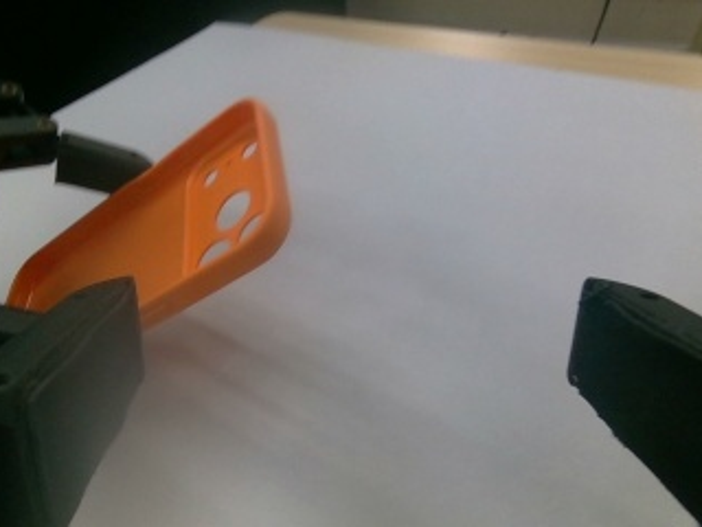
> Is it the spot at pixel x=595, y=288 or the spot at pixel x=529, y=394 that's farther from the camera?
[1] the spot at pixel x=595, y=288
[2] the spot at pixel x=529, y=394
[2] the spot at pixel x=529, y=394
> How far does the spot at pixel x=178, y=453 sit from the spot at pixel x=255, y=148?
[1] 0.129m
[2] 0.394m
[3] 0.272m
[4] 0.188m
[1] 0.129m
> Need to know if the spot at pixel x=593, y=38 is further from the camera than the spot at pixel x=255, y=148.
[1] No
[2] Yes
[2] Yes
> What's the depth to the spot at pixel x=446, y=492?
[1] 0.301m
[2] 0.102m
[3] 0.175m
[3] 0.175m
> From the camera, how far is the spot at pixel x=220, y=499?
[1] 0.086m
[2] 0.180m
[2] 0.180m
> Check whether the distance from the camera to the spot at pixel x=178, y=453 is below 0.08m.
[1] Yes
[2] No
[2] No
